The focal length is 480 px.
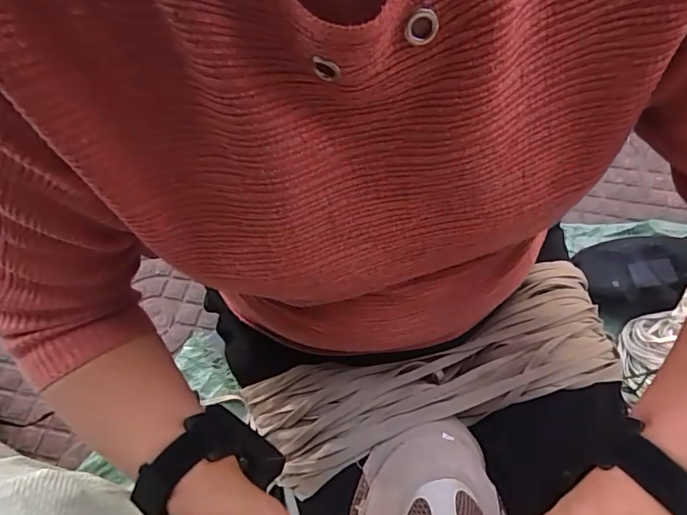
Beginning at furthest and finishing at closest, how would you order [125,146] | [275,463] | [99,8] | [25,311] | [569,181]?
[275,463] > [25,311] > [569,181] > [125,146] > [99,8]

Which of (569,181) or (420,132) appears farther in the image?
(569,181)

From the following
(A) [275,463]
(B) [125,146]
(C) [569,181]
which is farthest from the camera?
(A) [275,463]

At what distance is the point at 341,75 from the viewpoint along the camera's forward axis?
0.194 metres

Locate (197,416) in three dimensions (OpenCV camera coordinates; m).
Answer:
(-0.095, 0.105, 0.326)

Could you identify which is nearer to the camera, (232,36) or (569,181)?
(232,36)

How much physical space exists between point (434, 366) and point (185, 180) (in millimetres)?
258

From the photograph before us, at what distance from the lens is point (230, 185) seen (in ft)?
0.771

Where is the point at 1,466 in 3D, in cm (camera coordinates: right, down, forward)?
(-36.3, 22.3, 54.0)

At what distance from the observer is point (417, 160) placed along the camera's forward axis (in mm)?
234

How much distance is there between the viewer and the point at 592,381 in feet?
1.237

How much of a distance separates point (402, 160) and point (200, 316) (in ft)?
2.327

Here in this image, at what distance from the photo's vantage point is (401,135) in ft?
0.747

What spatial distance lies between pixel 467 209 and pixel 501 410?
21.7 cm

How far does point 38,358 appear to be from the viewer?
1.044 ft

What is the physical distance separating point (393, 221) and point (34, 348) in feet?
0.788

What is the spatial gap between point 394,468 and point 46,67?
12.51 inches

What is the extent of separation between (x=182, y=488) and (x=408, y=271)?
0.184 metres

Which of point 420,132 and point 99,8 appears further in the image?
point 420,132

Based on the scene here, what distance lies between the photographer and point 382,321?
342 mm

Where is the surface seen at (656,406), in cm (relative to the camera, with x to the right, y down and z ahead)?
(17.3, 8.2, 25.6)

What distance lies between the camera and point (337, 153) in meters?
0.233

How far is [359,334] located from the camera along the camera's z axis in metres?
0.349
